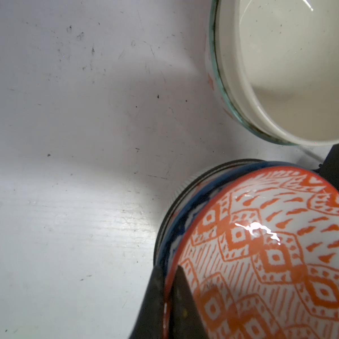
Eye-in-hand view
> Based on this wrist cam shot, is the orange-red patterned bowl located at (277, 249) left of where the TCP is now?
No.
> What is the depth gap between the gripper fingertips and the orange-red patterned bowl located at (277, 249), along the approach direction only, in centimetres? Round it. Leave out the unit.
3
